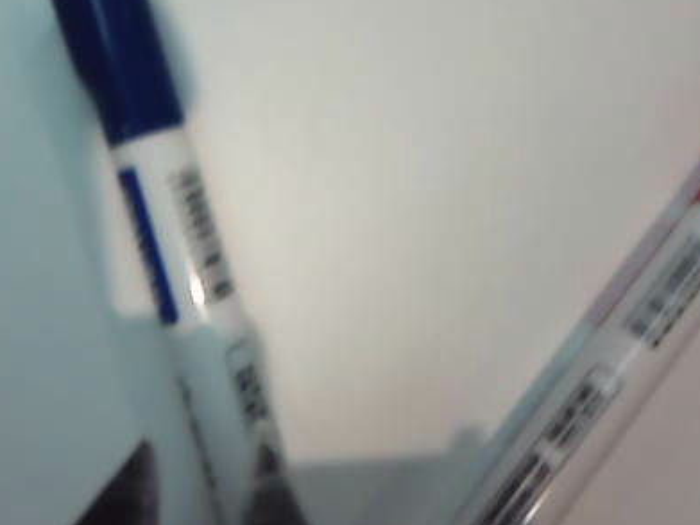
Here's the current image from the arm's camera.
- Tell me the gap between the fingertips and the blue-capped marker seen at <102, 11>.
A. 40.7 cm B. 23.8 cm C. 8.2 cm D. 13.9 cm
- C
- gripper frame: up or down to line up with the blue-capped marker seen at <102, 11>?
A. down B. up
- B
